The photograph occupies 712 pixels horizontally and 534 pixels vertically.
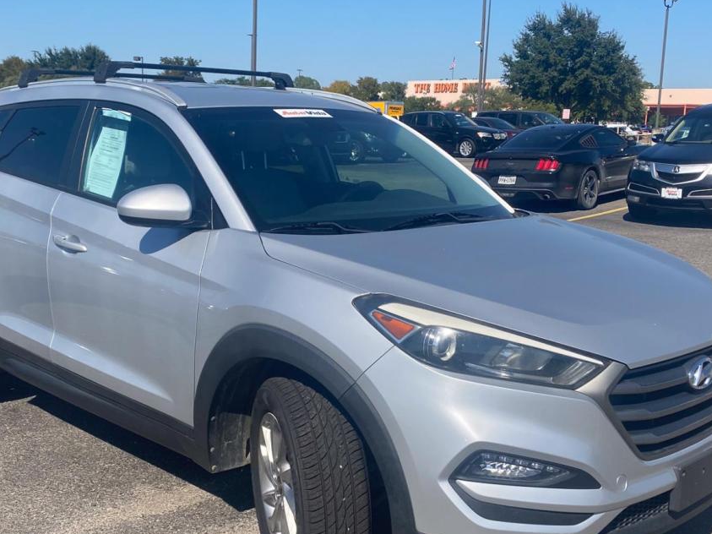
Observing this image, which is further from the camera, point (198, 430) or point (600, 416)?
point (198, 430)

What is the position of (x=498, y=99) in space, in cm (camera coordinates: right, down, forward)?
(899, -1057, 6740)

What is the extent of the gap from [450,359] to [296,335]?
555 millimetres

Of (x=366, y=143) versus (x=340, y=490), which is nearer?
(x=340, y=490)

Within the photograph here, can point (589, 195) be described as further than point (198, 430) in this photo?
Yes

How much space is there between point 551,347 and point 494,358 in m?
0.17

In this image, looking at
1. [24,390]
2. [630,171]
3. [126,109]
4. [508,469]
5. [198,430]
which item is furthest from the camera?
[630,171]

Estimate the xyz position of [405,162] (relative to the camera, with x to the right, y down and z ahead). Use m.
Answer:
(0.23, -0.49, 4.96)

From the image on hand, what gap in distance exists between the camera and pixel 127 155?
14.9 feet

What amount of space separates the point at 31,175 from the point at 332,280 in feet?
7.29

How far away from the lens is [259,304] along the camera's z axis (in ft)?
11.8

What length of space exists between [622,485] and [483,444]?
0.48m

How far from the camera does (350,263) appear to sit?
3.55m

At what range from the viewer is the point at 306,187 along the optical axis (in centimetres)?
431

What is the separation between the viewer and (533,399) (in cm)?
307

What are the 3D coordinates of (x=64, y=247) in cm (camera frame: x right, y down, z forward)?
(-127, -9, 458)

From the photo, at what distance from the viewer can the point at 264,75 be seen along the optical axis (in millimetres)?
5965

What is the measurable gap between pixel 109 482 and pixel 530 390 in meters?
2.32

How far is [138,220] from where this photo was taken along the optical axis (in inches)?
153

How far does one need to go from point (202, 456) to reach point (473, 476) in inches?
50.0

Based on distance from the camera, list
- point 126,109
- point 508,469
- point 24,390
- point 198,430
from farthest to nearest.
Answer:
point 24,390 → point 126,109 → point 198,430 → point 508,469

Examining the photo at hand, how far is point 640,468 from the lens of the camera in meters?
3.24

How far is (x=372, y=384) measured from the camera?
3.17m
